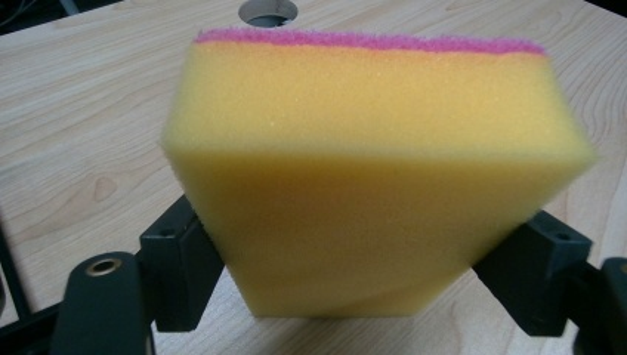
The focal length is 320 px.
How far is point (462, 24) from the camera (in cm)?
27.2
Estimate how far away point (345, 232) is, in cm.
6.3
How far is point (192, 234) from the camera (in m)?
0.068
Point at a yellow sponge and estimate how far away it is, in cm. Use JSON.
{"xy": [370, 148], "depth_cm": 4.5}
